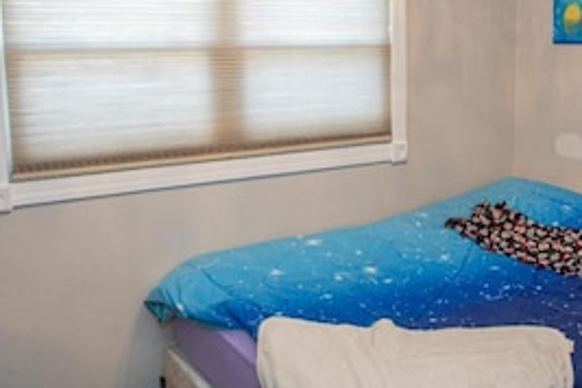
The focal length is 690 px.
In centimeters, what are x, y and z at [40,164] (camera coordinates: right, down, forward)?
(-92, -12, 276)

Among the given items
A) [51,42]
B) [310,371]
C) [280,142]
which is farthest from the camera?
[280,142]

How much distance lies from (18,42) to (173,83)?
0.58 meters

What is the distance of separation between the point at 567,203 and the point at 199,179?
1.73m

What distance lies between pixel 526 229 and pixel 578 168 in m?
0.66

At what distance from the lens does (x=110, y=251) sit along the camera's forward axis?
9.53 feet

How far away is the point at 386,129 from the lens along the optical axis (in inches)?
136

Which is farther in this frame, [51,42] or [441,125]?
[441,125]

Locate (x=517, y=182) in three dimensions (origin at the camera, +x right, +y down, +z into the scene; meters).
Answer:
(1.21, -0.06, 3.57)

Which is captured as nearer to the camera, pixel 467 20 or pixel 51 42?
pixel 51 42

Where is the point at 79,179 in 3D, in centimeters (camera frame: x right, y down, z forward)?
(-79, -6, 280)

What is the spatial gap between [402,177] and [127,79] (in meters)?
1.45

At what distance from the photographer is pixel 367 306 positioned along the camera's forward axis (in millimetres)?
2469

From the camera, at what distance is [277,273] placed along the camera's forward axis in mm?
2751

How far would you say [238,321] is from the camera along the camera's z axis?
246 centimetres

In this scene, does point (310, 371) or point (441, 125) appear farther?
point (441, 125)

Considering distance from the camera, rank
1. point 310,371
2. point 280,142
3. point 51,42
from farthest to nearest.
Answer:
point 280,142, point 51,42, point 310,371

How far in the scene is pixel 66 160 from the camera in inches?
110

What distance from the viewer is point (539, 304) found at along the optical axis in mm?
2355

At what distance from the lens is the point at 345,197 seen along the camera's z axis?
340cm

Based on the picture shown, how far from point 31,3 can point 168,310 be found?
49.7 inches

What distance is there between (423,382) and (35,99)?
1763mm

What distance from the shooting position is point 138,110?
2.87 m
